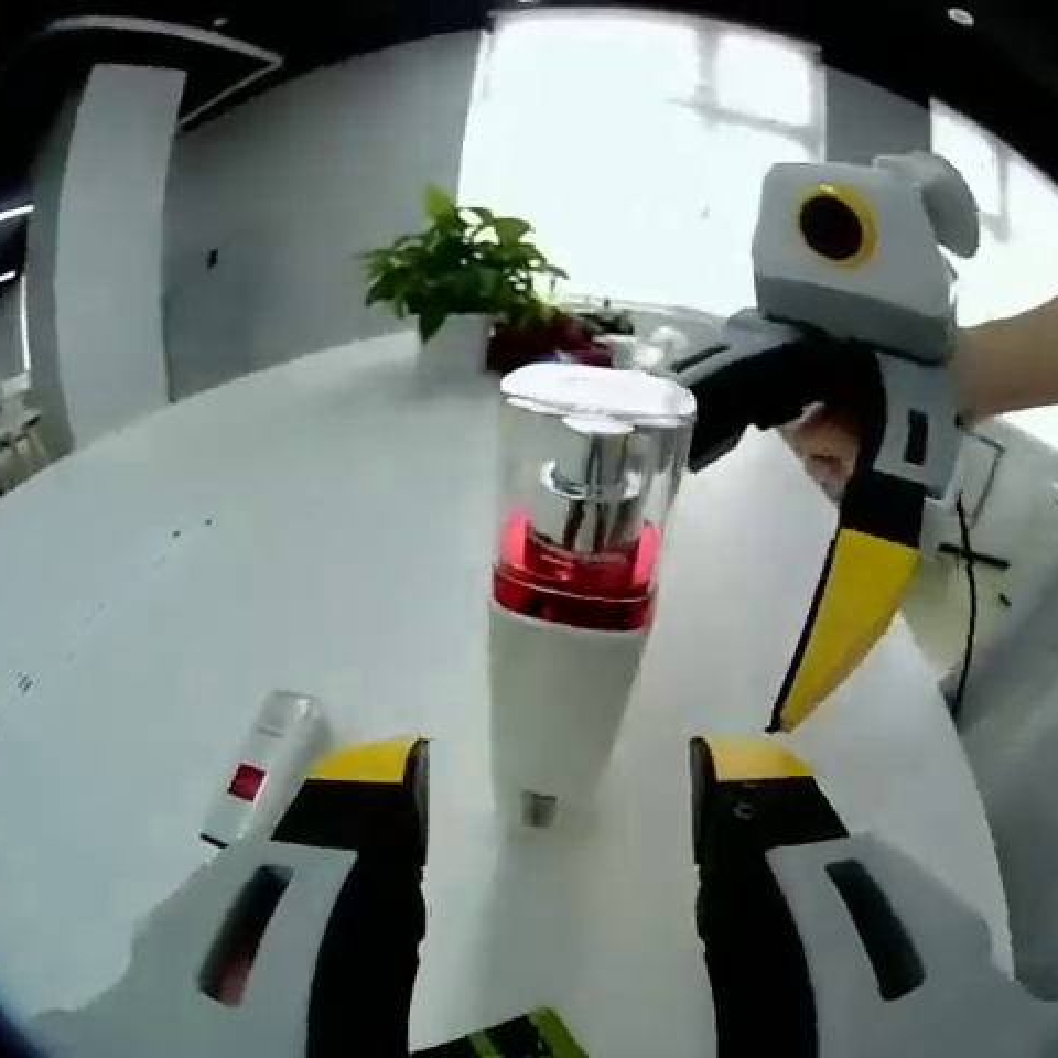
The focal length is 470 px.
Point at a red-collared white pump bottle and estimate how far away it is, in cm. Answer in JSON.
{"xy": [596, 439], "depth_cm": 8.2}
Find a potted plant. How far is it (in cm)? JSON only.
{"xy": [468, 274], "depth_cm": 66.8}
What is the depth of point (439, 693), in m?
0.223
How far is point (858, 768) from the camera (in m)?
0.185
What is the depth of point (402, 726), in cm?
20.2
